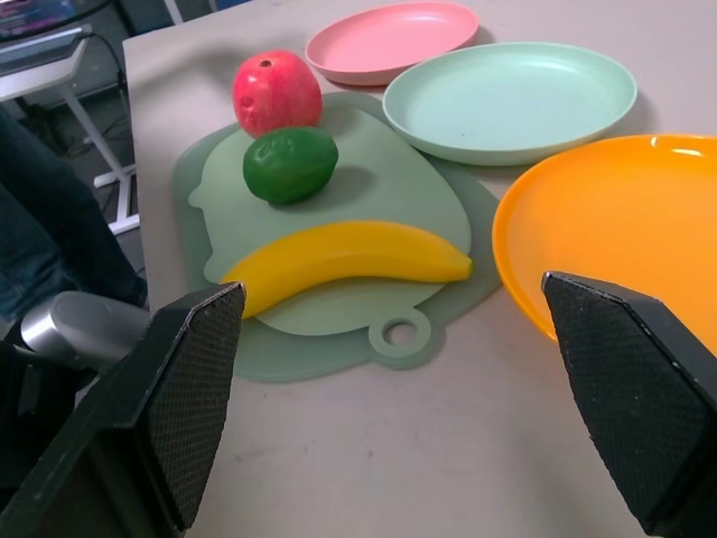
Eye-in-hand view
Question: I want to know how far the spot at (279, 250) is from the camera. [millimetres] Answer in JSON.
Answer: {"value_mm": 256}

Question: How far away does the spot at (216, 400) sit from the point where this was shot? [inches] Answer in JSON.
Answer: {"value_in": 3.2}

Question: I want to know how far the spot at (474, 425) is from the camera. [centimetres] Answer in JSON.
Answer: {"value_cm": 20.0}

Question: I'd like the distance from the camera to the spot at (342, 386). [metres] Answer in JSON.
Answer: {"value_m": 0.227}

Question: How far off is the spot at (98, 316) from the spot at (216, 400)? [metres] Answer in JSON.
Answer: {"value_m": 0.459}

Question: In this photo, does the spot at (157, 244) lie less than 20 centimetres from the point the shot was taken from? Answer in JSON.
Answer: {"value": false}

